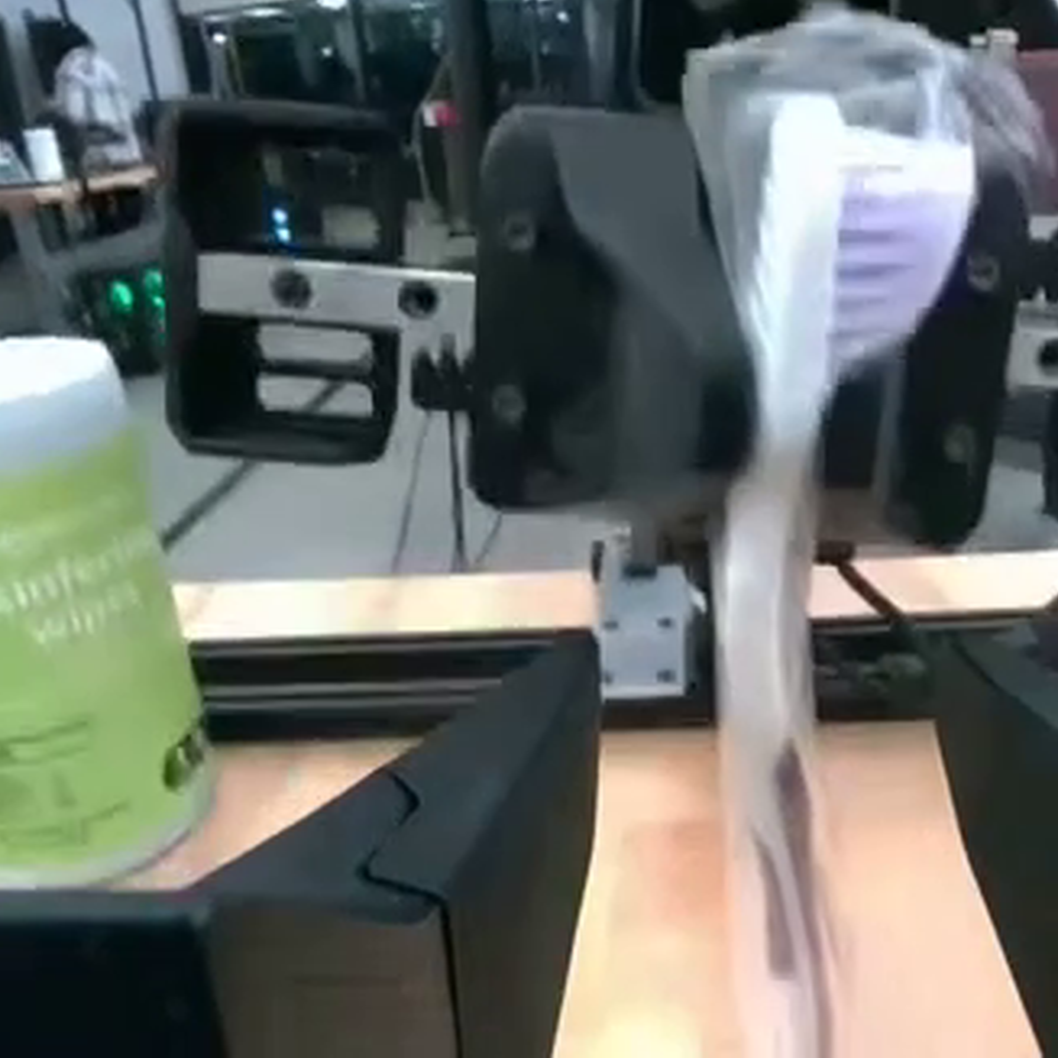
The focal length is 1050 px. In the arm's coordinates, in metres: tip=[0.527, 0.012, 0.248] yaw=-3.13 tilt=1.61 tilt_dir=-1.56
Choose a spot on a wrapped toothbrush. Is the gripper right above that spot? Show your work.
Wrapped toothbrush: pixel (761, 590)
Spot straight below the gripper: (762, 668)
Gap right in the image: about 0.000 m
Gap up in the image: about -0.003 m
Image right, in the arm's axes = (cos(yaw), sin(yaw)) = (cos(-3.13), sin(-3.13)) = (-1.000, -0.012)
Image up, in the arm's axes = (-sin(yaw), cos(yaw)) = (0.012, -1.000)
Move = gap right * image right + gap up * image up = 0.000 * (-1.000, -0.012) + (-0.003) * (0.012, -1.000) = (0.000, 0.003) m
Target = tip + move = (0.527, 0.012) + (0.000, 0.003) = (0.527, 0.015) m
Length of the move = sqrt(0.000^2 + 0.003^2) = 0.003 m
Lined up (within 0.02 m)? 0.003 < 0.02, so yes
